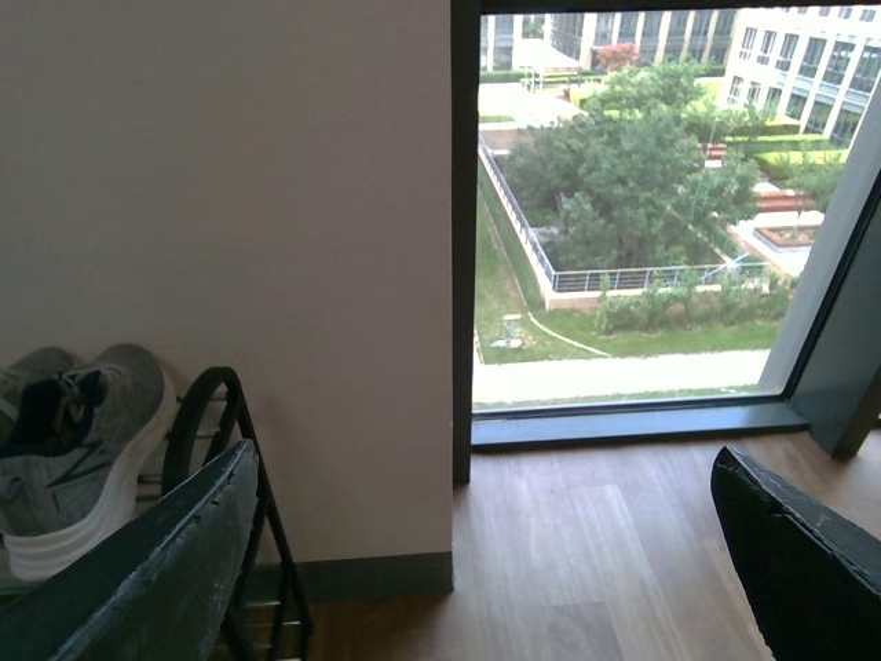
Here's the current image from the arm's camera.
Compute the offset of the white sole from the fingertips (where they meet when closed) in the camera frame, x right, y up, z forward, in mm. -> -300, -138, 296
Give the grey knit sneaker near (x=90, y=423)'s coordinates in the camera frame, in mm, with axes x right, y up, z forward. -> -282, -70, 437
